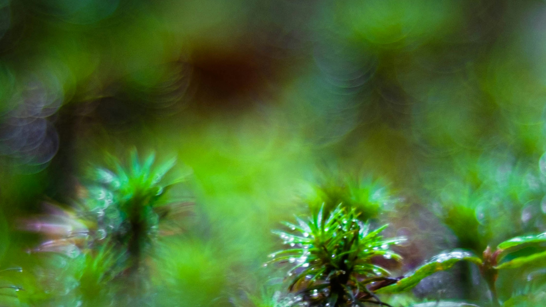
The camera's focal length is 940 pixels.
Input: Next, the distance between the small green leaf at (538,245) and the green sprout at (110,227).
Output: 5.0 cm.
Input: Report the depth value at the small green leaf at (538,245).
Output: 10.9 cm.
